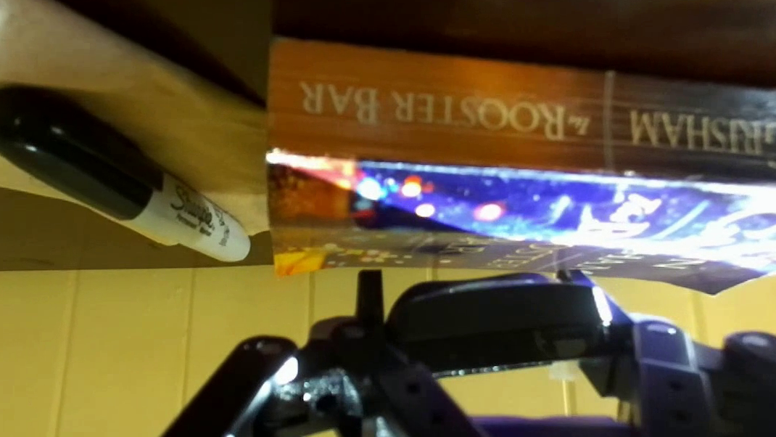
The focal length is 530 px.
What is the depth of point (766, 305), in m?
0.35
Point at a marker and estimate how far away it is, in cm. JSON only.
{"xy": [43, 133], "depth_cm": 12.6}
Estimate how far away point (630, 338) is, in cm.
12.4
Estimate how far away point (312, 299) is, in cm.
36.0
